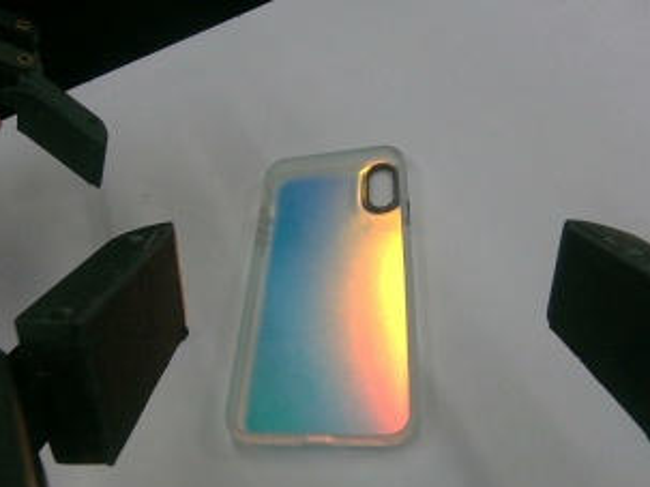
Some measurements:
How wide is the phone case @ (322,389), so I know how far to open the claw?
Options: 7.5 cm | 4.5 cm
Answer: 7.5 cm
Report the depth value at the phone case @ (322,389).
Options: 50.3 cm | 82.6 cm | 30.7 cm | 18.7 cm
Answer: 18.7 cm
